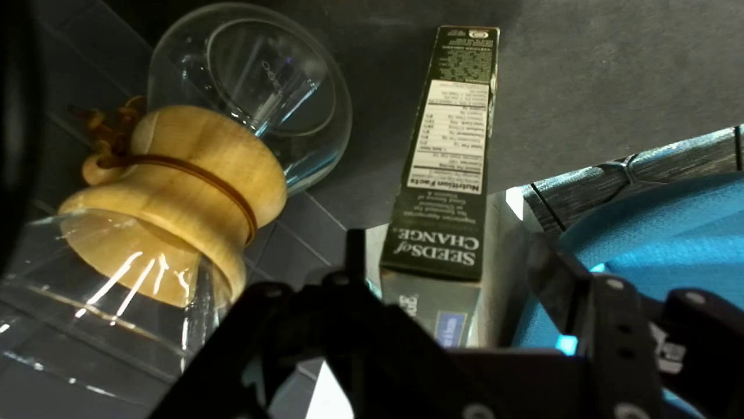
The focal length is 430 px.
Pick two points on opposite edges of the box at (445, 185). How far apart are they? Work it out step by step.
Physical size ~ 3.3 cm
Edge pixels: (401, 182), (486, 188)
Size in pixels = sqrt((486 - 401)**2 + (188 - 182)**2) = 85 px
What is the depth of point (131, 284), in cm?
22.1
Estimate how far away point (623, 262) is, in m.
1.135
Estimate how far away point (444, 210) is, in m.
0.157
